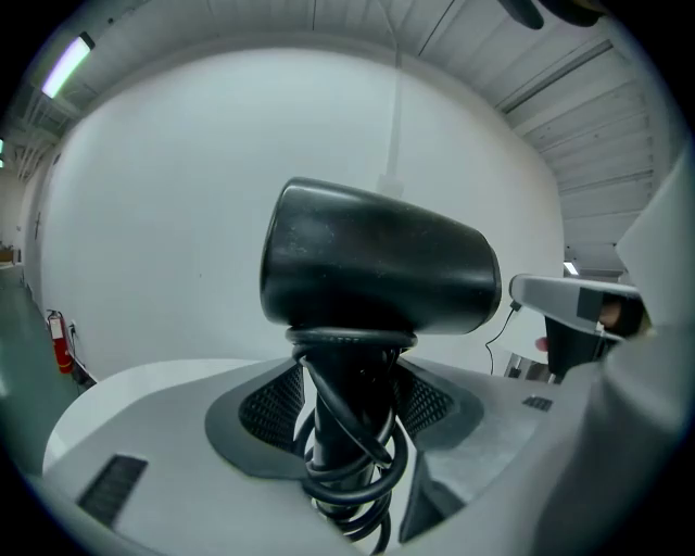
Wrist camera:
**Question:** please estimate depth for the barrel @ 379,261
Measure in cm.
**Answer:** 7.5

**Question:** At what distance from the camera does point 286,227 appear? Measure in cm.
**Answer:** 7.1

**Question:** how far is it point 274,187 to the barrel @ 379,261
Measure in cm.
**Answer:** 48.8

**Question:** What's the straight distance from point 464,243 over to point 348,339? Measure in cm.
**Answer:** 8.8

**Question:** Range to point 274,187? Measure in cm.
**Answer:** 42.1

